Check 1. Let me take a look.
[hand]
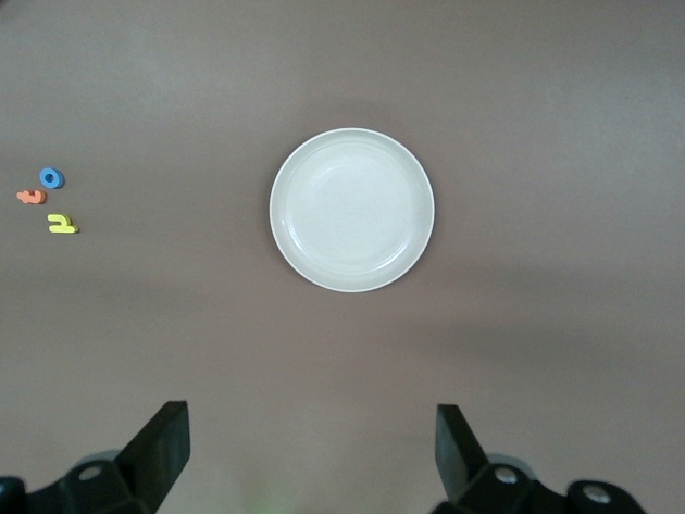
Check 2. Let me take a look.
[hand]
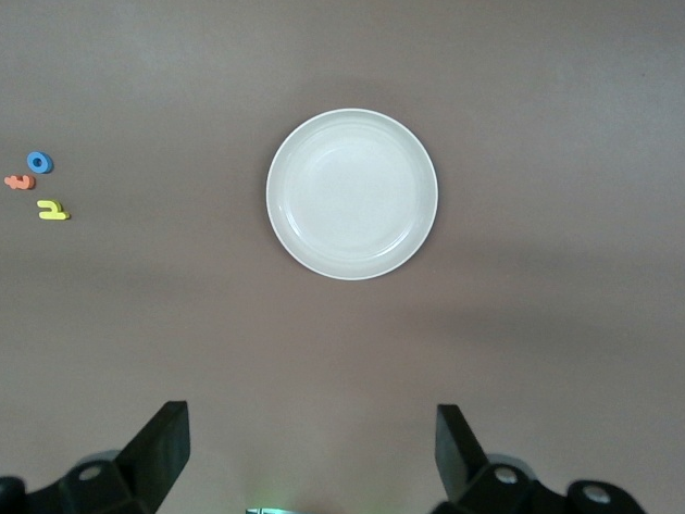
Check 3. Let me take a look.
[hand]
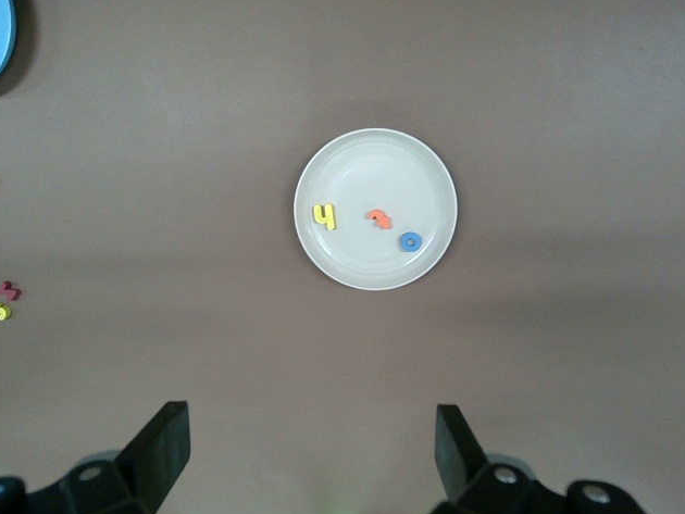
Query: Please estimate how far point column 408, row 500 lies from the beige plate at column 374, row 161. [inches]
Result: 20.0 inches
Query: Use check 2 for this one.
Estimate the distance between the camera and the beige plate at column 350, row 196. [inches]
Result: Roughly 20.0 inches.
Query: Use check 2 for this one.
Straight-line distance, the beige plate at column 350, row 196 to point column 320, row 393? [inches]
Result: approx 11.0 inches
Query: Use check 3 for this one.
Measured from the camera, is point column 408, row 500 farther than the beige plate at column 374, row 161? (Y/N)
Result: Y
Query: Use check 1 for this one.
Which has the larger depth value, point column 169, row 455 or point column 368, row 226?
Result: Point column 368, row 226, by depth.
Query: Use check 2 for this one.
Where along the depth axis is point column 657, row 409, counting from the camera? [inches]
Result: Roughly 22.4 inches from the viewpoint.
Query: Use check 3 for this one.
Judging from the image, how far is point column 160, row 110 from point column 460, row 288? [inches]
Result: Around 17.6 inches.
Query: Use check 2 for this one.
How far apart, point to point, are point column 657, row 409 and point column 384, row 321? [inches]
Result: Just about 15.7 inches.
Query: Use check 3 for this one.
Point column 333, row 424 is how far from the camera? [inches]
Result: Roughly 24.3 inches from the viewpoint.
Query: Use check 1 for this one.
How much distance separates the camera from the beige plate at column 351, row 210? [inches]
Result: 20.8 inches, roughly.
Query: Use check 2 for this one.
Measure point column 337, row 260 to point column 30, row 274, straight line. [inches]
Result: Approximately 16.2 inches.
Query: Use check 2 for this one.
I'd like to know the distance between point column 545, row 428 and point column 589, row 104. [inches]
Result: About 16.9 inches.
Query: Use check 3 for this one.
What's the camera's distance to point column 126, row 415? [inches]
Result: Somewhere near 25.4 inches.
